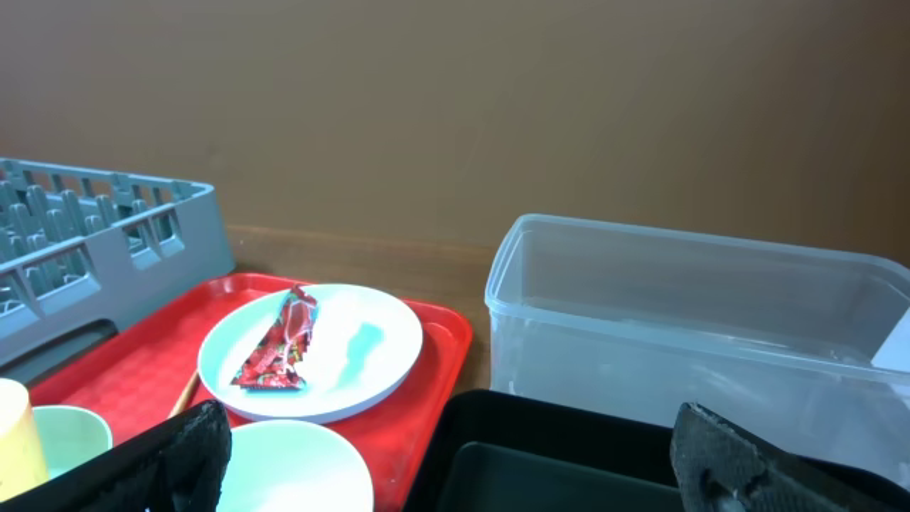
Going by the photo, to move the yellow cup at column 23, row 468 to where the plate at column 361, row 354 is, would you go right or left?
right

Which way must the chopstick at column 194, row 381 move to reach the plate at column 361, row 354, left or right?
right

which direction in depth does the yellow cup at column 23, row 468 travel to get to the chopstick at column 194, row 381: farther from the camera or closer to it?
farther

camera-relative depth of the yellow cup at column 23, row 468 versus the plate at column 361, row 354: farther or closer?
closer

